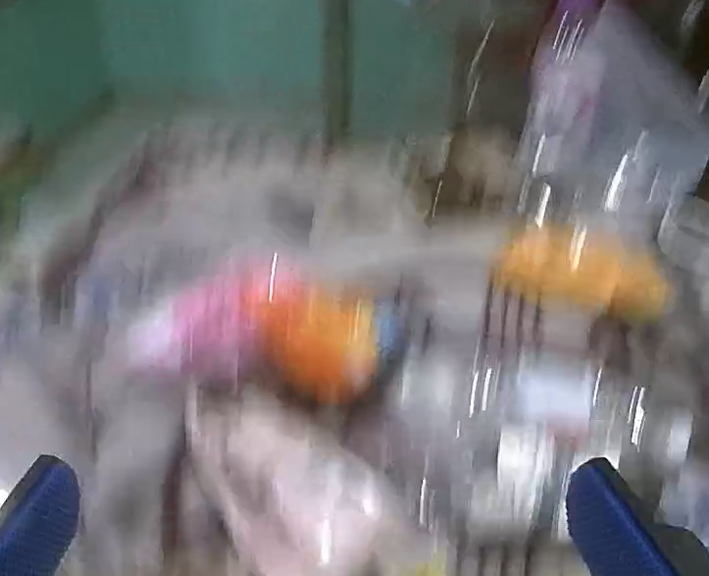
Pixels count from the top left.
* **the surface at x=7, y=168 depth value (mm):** 1765
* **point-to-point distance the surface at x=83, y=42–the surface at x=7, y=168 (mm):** 1022
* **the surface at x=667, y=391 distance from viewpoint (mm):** 431
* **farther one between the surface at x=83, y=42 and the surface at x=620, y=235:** surface at x=83, y=42
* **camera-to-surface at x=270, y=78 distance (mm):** 2643
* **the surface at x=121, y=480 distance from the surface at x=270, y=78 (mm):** 2532
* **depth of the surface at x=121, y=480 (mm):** 370
